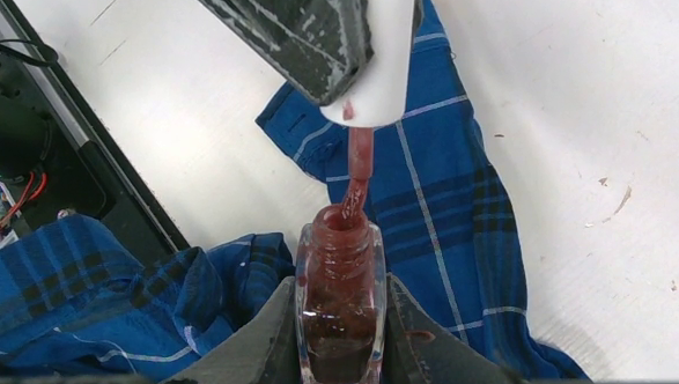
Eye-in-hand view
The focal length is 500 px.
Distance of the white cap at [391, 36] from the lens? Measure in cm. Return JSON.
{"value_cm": 8.3}
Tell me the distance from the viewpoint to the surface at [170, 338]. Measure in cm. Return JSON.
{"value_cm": 23.0}
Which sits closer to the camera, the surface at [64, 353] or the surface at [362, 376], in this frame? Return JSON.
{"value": "surface at [362, 376]"}
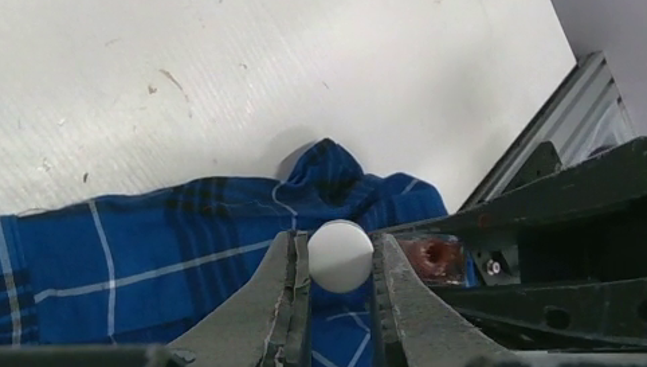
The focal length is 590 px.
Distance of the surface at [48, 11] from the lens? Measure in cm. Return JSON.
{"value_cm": 33.7}
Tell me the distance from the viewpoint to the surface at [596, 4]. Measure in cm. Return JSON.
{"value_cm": 72.7}
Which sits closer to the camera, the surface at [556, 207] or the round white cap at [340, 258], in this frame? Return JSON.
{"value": "round white cap at [340, 258]"}
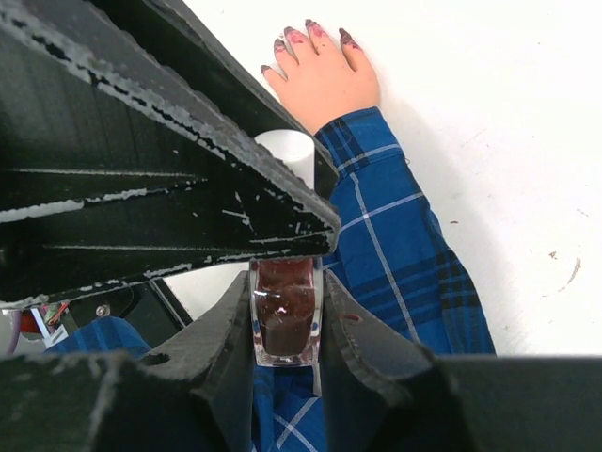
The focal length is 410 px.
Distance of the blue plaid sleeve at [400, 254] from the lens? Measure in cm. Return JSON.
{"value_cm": 27.4}
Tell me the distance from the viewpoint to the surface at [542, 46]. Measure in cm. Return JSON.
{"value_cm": 33.4}
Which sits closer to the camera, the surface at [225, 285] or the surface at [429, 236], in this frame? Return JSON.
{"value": "surface at [429, 236]"}
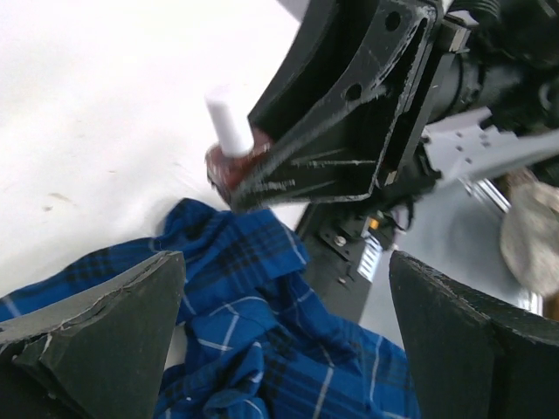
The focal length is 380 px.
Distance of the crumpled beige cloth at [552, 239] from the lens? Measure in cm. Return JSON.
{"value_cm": 72.1}
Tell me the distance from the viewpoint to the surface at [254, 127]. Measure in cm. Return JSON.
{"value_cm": 19.7}
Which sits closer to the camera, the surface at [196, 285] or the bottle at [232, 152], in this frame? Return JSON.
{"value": "bottle at [232, 152]"}
